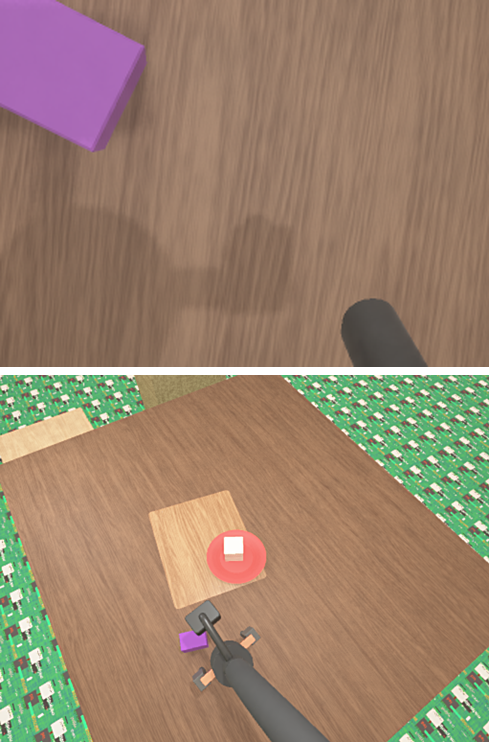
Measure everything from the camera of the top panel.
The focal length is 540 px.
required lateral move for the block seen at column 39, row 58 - left
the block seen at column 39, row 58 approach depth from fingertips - 7.3 centimetres
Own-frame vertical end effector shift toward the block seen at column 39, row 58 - up
